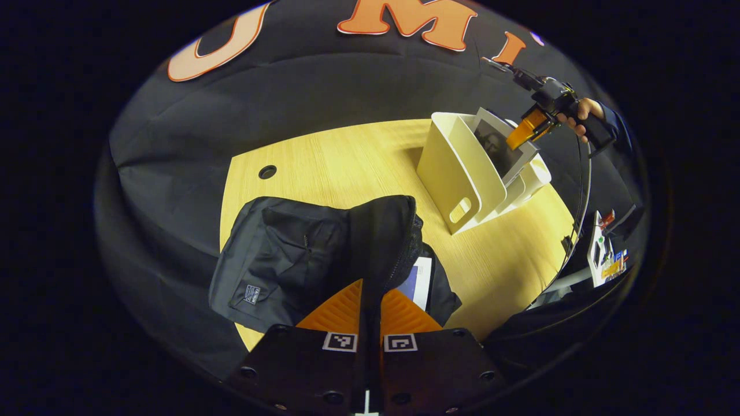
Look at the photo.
1. depth from camera for point column 246, row 152
A. 1340 mm
B. 532 mm
C. 2127 mm
D. 844 mm
B
2. Say the depth of point column 251, row 167.
A. 503 mm
B. 185 mm
C. 305 mm
D. 829 mm
A
3. Given 1000 mm, is point column 309, row 141 nearer the camera than that?
A. No
B. Yes
B
4. quick check: point column 290, row 132 or point column 451, row 127 closer to cam?
A. point column 290, row 132
B. point column 451, row 127
B
